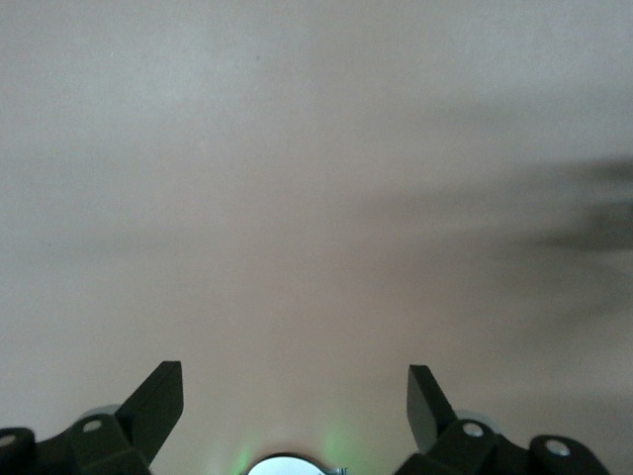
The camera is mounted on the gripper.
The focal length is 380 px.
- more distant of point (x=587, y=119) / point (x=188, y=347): point (x=188, y=347)
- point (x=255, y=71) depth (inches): 17
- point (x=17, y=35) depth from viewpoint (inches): 17
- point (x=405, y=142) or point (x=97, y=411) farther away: point (x=97, y=411)
